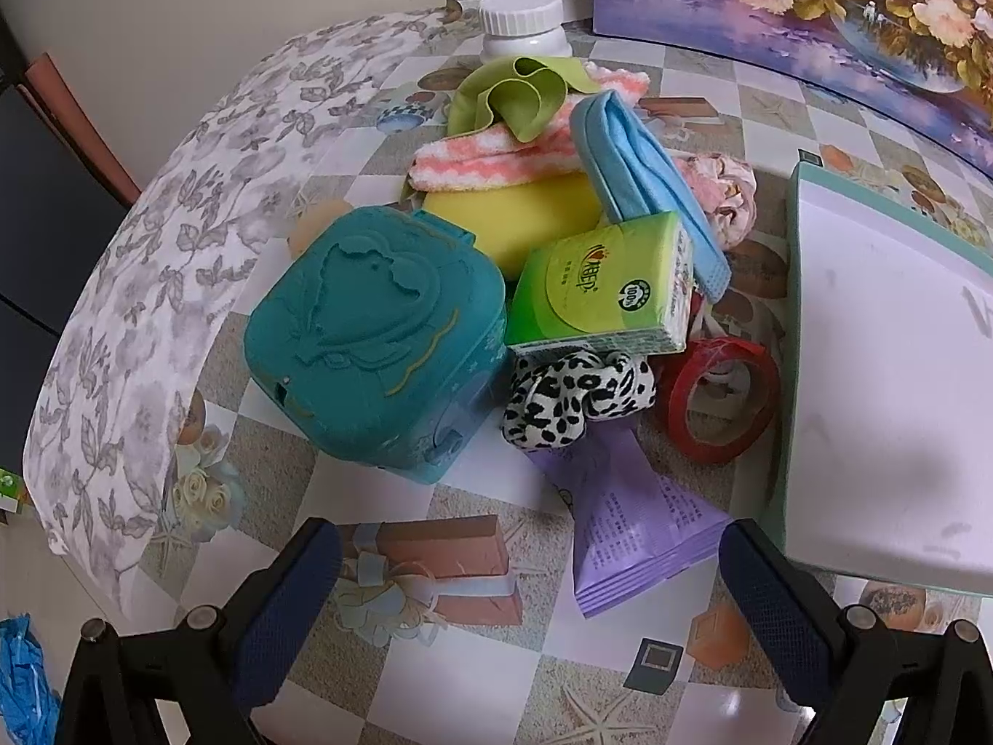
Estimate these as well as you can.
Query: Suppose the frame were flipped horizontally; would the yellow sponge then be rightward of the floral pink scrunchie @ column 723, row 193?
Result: yes
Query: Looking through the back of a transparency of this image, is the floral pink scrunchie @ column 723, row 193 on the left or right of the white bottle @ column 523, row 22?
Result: left
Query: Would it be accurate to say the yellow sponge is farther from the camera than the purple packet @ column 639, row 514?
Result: yes
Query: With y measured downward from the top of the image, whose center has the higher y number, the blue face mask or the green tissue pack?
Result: the green tissue pack
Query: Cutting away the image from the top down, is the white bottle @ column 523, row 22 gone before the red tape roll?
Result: yes
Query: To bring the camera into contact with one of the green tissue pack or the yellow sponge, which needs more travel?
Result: the yellow sponge
